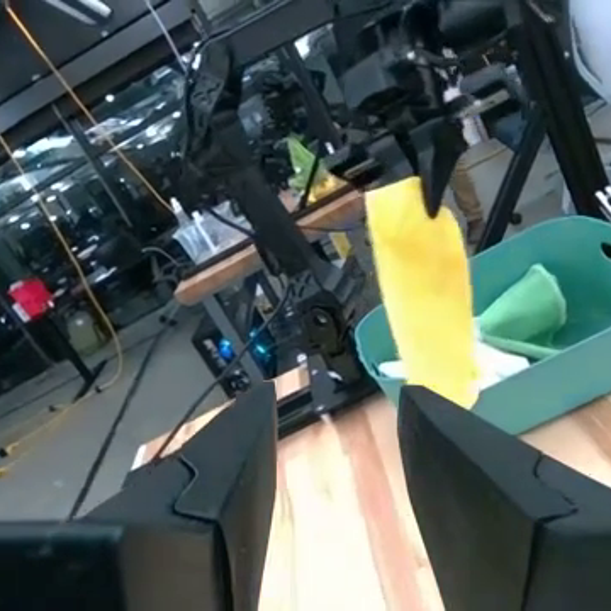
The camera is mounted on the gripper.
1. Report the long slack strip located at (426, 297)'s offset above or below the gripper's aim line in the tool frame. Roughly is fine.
Down 10 centimeters.
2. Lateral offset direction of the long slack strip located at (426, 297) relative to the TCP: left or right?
Right.
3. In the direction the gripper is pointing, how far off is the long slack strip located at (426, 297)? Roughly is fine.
About 37 centimeters.
